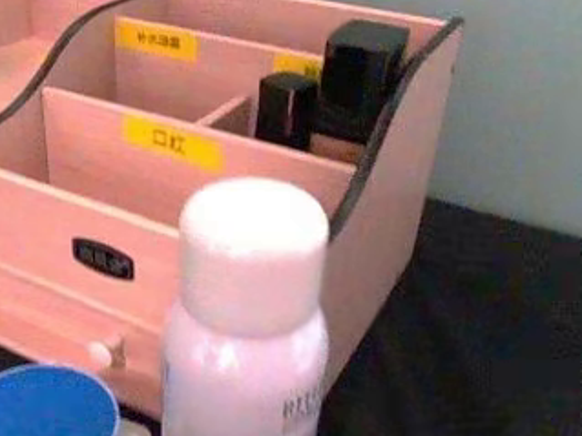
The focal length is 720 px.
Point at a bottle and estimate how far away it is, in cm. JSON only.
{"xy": [247, 325], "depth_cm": 16.7}
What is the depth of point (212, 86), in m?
0.364
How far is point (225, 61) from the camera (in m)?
0.353
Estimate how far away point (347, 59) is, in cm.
27.9
